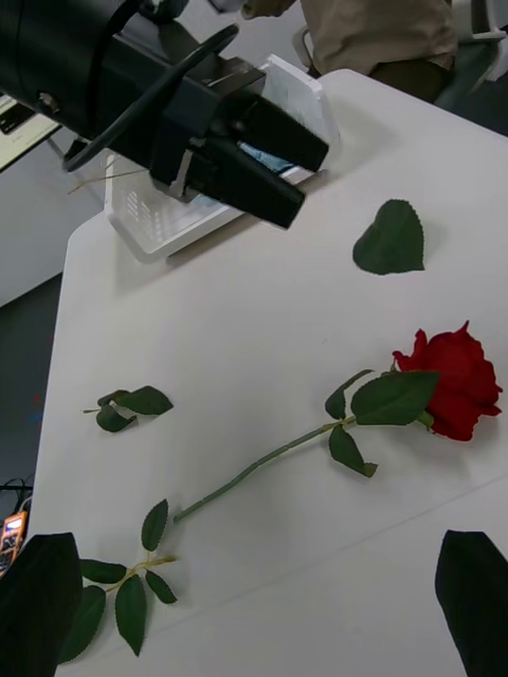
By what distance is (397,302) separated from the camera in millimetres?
441

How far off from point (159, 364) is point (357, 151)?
1.499ft

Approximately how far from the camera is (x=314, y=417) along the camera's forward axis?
400 mm

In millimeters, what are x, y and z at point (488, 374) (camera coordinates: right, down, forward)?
(174, 26, 300)

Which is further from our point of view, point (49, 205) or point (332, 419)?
point (49, 205)

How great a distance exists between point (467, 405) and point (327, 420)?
12.6 cm

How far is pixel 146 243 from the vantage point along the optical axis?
0.68m

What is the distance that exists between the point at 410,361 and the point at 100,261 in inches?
26.45

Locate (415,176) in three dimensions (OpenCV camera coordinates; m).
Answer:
(0.226, -0.222, 0.559)

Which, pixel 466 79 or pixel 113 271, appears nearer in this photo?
pixel 113 271

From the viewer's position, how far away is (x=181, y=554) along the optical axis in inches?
14.62

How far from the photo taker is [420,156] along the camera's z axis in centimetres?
58.2

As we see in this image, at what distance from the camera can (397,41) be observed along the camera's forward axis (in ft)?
3.37

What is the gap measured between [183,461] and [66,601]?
0.35 meters

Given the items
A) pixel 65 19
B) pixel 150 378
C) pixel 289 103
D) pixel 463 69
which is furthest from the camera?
pixel 463 69

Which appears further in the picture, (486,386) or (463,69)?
(463,69)

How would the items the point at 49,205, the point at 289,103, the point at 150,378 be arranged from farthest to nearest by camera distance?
1. the point at 49,205
2. the point at 289,103
3. the point at 150,378

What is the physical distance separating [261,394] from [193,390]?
0.09 meters

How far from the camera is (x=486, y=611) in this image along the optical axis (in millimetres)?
78

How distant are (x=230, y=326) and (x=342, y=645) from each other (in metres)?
0.35

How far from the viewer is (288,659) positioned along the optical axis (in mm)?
290

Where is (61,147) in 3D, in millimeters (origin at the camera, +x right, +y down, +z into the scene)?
(-971, -1002, 2144)

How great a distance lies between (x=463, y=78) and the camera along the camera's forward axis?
4.065 ft
